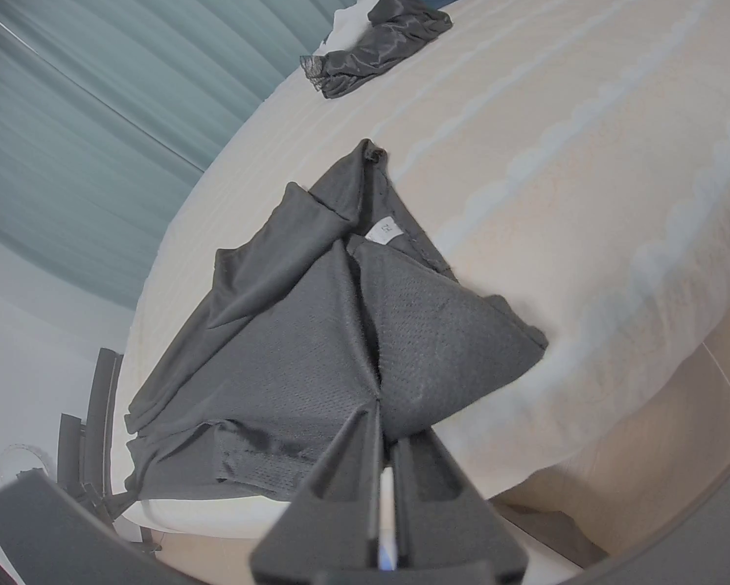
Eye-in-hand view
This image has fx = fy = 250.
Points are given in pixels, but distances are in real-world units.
(1) Give an estimate of the distance between pixel (x=513, y=89) and pixel (x=453, y=244).
Solution: 0.135 m.
(2) distance from camera to pixel (x=513, y=89)?
Solution: 0.130 m.
(3) Of pixel (x=255, y=160) and pixel (x=250, y=378), which has the smaller depth?
Solution: Pixel (x=250, y=378).
(4) Measured from the camera, is pixel (x=453, y=244) farther than pixel (x=244, y=326)?
Solution: Nope.
(5) In this photo, does pixel (x=399, y=264) lie less than 0.2 m from the point the shot was taken from?
Solution: Yep.
(6) What's the depth of pixel (x=301, y=316) in this frame?
Solution: 0.161 m.
